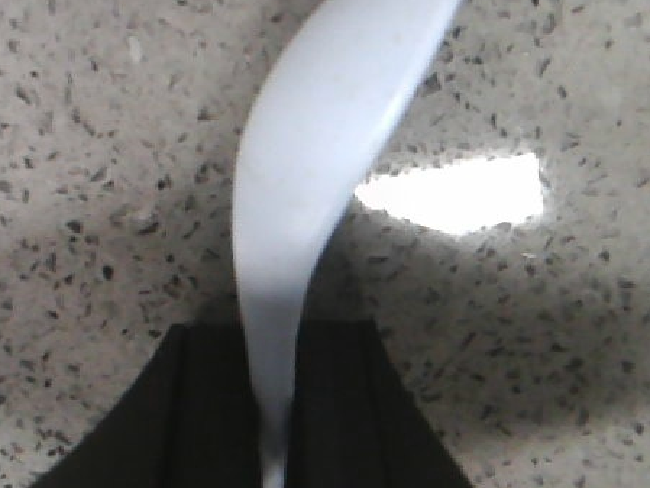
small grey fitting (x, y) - no small grey fitting in this image
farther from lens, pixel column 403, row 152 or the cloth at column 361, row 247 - not found
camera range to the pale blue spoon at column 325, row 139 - 89 mm
